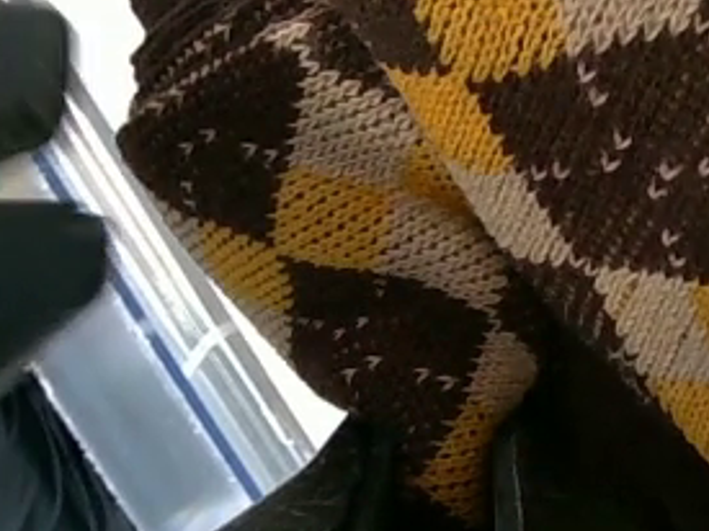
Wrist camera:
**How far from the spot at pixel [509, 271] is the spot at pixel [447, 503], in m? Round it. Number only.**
0.03

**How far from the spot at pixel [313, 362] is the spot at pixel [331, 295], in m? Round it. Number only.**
0.01

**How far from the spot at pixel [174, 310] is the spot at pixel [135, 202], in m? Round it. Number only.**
0.04

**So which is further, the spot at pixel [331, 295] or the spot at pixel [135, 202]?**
spot at pixel [135, 202]

